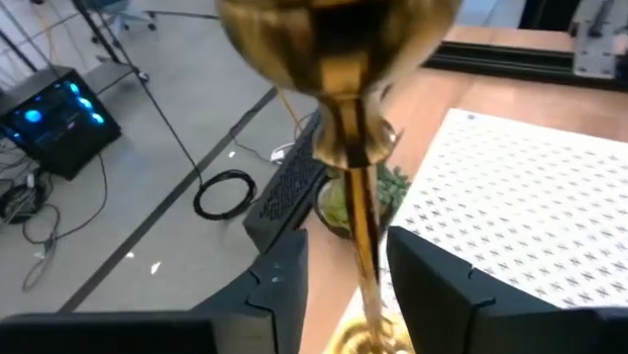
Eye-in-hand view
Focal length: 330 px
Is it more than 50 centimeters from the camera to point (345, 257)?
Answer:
nope
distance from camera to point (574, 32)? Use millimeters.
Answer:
About 611 millimeters.
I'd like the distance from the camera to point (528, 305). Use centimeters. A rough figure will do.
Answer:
About 6 centimeters from the camera.
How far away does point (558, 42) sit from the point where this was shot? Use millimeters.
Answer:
I'd estimate 603 millimeters.
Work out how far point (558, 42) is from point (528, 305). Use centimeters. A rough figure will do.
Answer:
My estimate is 74 centimeters.
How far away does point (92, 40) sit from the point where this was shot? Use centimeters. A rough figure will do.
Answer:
That's 306 centimeters.
